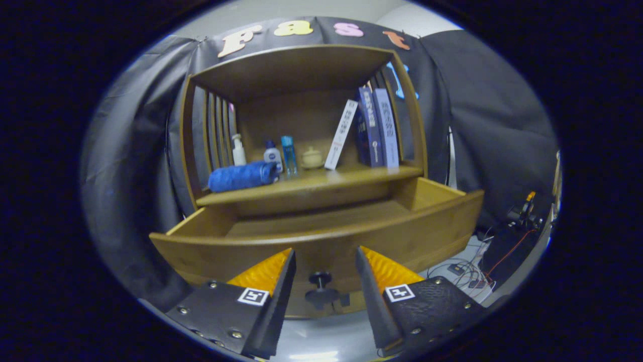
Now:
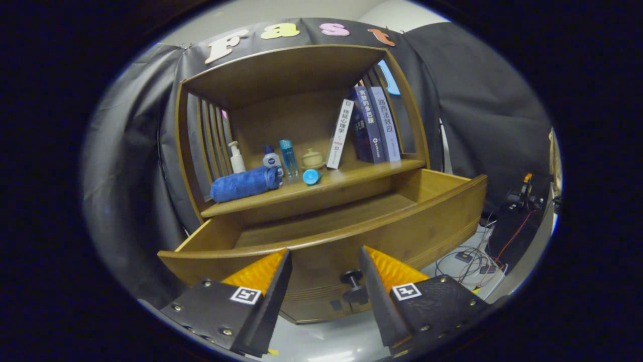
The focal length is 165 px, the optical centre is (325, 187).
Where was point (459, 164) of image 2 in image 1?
[464, 175]
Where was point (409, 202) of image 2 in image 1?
[403, 209]
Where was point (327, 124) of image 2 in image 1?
[330, 124]
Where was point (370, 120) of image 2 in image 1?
[372, 123]
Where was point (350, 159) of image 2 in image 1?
[351, 160]
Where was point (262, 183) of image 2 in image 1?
[257, 178]
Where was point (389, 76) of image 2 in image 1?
[396, 79]
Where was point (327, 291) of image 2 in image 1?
[295, 288]
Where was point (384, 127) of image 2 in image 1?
[384, 132]
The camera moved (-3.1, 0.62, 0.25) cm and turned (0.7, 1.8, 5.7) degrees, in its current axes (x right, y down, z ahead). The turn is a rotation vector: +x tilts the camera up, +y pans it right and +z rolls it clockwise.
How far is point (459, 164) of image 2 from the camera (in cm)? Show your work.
In image 1: (464, 175)
Lens distortion: too large to triangulate
Estimated depth ≈ 85.0 cm
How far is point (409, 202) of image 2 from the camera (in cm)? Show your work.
In image 1: (403, 209)
Lens distortion: too large to triangulate
Estimated depth ≈ 40.1 cm
